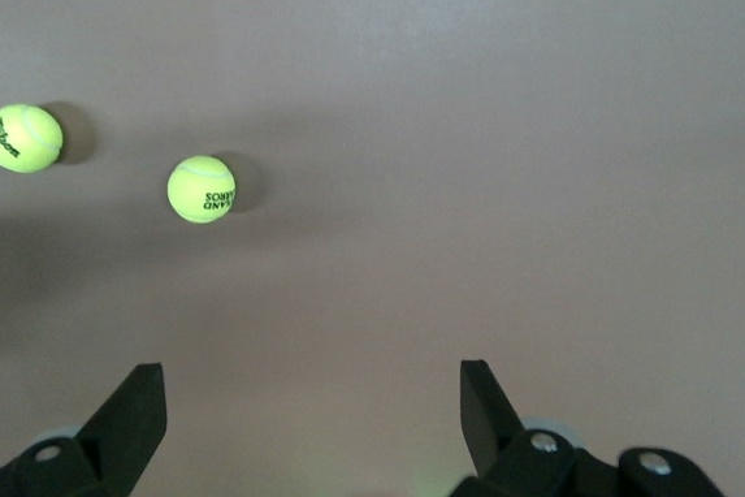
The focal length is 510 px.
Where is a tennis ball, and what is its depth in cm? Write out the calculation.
Position in the image: (21, 133)
Edges: (22, 104), (22, 172)
Span in the image = 172 - 104 = 68 px
Physical span ~ 6.7 cm
Distance from the camera = focal length * physical span / span in the image = 510 * 6.7 / 68 = 50.2 cm
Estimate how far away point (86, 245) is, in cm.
56.9
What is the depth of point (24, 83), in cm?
52.3
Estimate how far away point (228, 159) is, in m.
0.549
